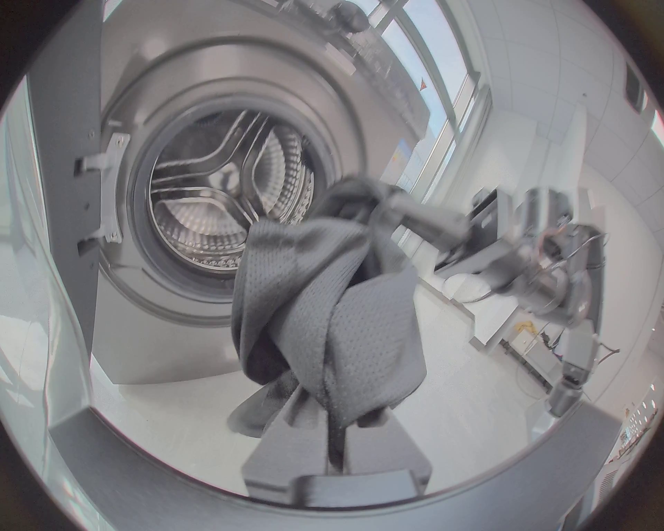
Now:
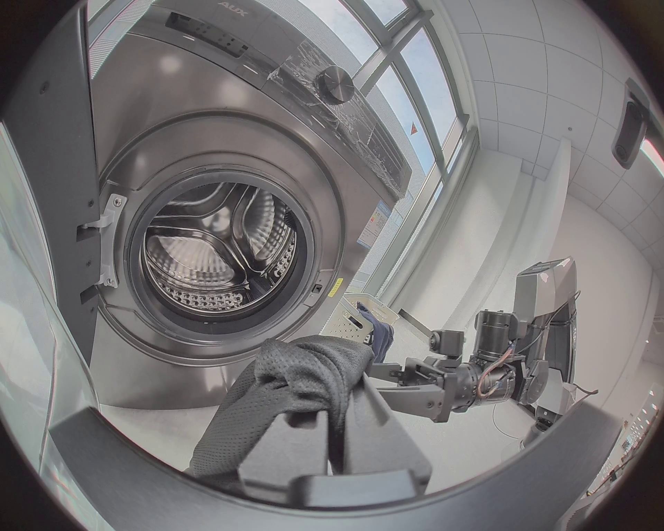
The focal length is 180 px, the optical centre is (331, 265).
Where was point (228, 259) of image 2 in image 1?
[239, 219]
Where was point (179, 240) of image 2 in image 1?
[187, 204]
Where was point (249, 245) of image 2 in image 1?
[261, 204]
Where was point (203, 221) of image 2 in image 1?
[211, 180]
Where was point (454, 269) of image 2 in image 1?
hidden
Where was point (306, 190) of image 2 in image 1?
[325, 120]
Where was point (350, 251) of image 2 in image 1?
hidden
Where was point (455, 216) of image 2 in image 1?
[470, 177]
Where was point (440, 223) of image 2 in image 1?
[454, 184]
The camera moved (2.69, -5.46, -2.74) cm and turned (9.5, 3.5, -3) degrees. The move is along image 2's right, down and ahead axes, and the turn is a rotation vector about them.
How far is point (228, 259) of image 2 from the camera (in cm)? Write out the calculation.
Match in image 1: (239, 219)
Lens distortion: too large to triangulate
Depth by eye ≈ 53.1 cm
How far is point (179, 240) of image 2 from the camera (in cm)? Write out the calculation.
Match in image 1: (187, 204)
Lens distortion: too large to triangulate
Depth by eye ≈ 41.0 cm
